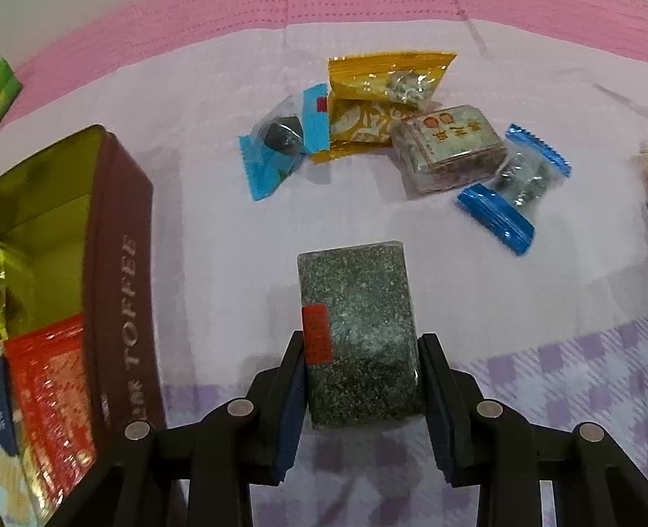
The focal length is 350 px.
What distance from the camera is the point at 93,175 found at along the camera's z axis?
4.78 inches

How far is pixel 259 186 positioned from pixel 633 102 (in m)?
0.29

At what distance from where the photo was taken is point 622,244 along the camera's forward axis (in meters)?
0.14

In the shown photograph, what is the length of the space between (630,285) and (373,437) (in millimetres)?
148

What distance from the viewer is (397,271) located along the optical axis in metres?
0.10

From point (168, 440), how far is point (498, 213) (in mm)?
150

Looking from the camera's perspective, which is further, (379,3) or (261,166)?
(379,3)

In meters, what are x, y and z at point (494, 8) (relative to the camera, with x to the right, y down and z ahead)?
(0.143, -0.224, 0.220)

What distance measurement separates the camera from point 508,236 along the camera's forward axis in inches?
5.55

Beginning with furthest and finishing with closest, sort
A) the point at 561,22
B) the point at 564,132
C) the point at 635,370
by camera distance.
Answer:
the point at 561,22 → the point at 564,132 → the point at 635,370

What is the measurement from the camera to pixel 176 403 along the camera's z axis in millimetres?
133

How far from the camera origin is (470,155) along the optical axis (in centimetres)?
13.8

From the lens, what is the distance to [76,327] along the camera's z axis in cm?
14.4

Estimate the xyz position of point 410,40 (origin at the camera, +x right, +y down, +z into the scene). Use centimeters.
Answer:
(5.6, -15.5, 20.3)

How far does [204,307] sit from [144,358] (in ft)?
0.12

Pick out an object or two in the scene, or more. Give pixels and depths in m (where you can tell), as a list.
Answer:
- dark speckled sesame block [359,321]: 0.099 m
- open toffee tin [120,264]: 0.132 m
- red packet [52,389]
- yellow packet [385,93]: 0.141 m
- square red-label cake [447,152]: 0.139 m

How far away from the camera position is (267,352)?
0.453 ft

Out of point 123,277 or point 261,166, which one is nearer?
point 123,277
